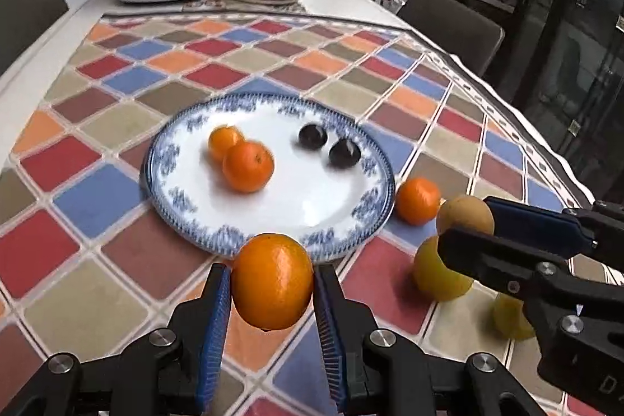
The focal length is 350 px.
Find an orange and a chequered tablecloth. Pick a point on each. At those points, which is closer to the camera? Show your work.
Orange: at (273, 281), depth: about 11.0 cm
Chequered tablecloth: at (51, 165), depth: about 28.0 cm
Compare the depths: 11.0 < 28.0
Closer: orange
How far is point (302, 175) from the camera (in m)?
0.303
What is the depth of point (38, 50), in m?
0.475
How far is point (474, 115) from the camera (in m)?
0.462
